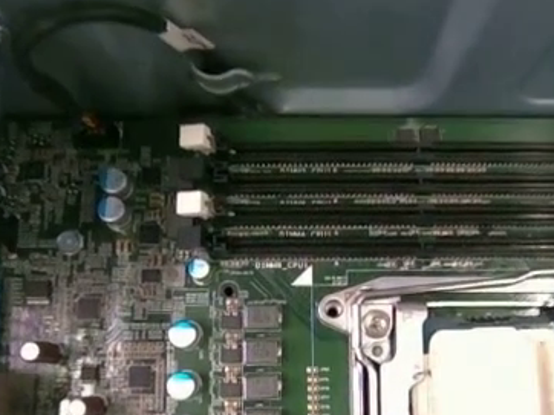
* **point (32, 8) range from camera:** 6 inches
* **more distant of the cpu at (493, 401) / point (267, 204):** Point (267, 204)
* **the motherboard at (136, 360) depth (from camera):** 7 inches
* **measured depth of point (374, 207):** 8 inches
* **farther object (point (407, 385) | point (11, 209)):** Point (11, 209)
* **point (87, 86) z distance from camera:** 7 inches
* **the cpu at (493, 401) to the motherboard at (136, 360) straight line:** 4 inches
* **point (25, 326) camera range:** 7 inches
